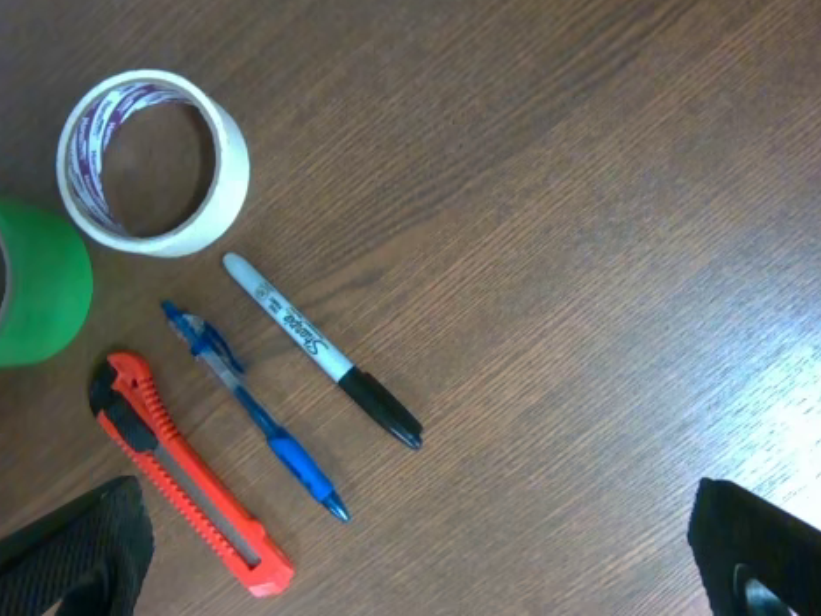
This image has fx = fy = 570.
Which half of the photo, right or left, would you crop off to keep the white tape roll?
right
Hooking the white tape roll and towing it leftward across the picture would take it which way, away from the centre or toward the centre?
away from the centre
